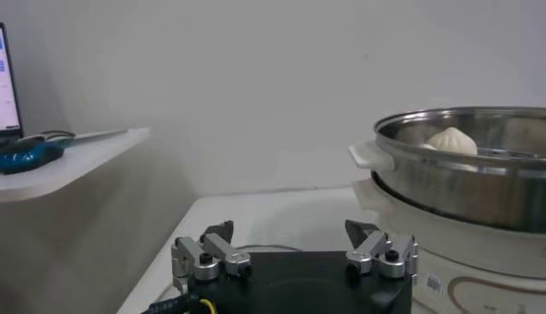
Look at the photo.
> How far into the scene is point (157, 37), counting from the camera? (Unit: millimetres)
roughly 646 millimetres
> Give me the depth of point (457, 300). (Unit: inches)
roughly 12.5 inches
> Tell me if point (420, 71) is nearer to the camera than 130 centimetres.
yes
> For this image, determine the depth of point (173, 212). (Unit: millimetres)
roughly 790 millimetres
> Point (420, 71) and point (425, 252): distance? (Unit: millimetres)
roughly 471 millimetres
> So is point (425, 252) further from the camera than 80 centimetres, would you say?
no
